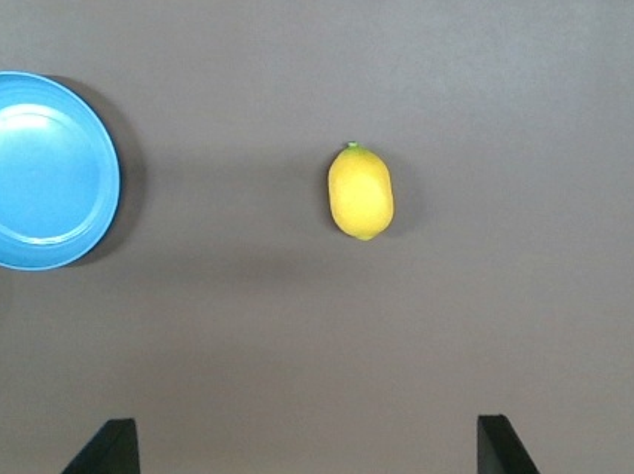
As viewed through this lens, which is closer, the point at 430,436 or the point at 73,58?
the point at 73,58

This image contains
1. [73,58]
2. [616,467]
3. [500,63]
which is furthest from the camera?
[616,467]

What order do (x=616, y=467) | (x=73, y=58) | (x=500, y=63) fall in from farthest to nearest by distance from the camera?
(x=616, y=467) → (x=73, y=58) → (x=500, y=63)

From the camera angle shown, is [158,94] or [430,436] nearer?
[158,94]

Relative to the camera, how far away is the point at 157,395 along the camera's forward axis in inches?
25.39

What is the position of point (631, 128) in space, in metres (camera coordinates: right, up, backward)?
(0.304, 0.105, -0.534)

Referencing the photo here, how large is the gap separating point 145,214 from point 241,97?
157 mm

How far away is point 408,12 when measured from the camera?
0.53 m

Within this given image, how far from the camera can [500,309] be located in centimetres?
58.8

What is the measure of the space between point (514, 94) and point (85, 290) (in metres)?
0.48

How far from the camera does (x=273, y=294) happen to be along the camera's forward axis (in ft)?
1.99

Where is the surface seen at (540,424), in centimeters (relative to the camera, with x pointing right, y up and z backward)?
(24.2, -20.2, -61.3)

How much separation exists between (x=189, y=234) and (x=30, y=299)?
19.1 cm

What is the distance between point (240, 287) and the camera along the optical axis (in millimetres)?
608

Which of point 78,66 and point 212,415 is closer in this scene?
point 78,66

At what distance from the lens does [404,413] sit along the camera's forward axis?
62.4 centimetres

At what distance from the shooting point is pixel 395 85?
21.51 inches

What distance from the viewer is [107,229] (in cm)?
60.5

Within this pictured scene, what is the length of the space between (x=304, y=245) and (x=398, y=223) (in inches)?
3.85

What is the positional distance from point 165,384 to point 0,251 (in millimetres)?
218

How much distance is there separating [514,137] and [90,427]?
55.3 cm

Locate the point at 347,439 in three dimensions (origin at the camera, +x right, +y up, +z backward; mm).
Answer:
(34, -221, -637)

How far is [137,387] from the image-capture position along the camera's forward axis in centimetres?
64.4
